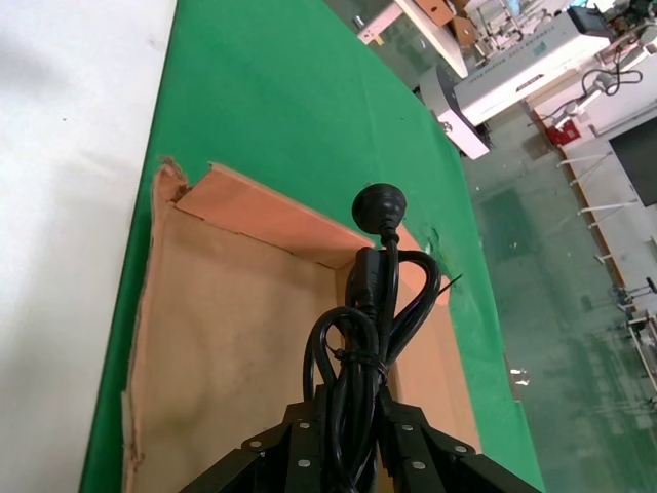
Operator: Does the camera see the surface at (x=493, y=83) at a greater distance than the surface at (x=525, y=139)? Reply YES or NO.
Robot: NO
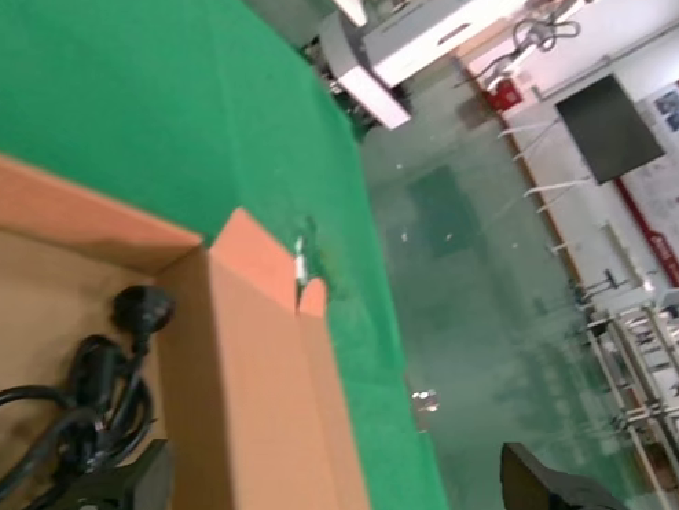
Operator: Does the camera see the box wall at (x=237, y=397) at a greater distance than the surface at (x=341, y=58)? Reply YES or NO.
Robot: NO
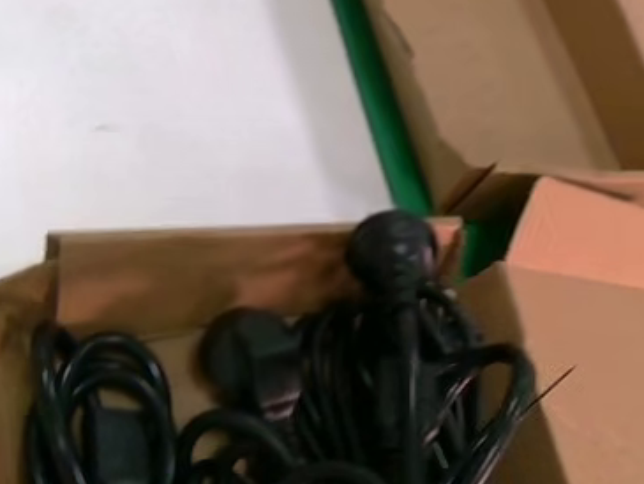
Operator: Does the camera see the surface at (x=387, y=69) at a greater distance than the surface at (x=579, y=398)? Reply YES or NO.
Robot: YES
